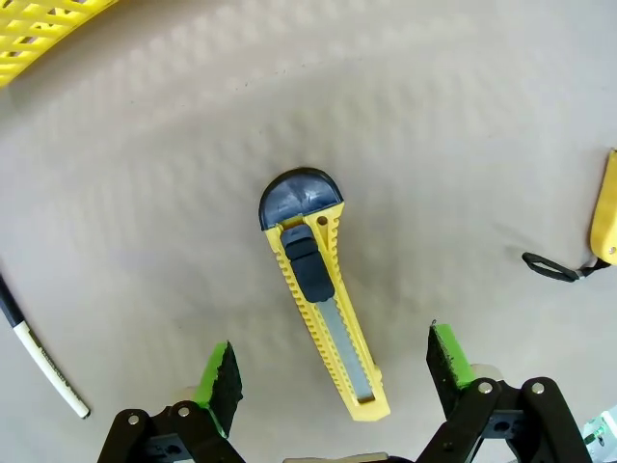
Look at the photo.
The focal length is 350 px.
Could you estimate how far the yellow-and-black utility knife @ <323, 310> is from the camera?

It's roughly 16.0 centimetres from the lens.

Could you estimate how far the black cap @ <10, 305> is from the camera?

It's roughly 17.8 centimetres from the lens.

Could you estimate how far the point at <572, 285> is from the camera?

It's roughly 16.2 centimetres from the lens.

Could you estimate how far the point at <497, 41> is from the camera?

It's roughly 12.9 centimetres from the lens.

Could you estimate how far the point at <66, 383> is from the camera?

It's roughly 20.1 centimetres from the lens.

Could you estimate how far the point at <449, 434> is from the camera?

It's roughly 7.4 centimetres from the lens.

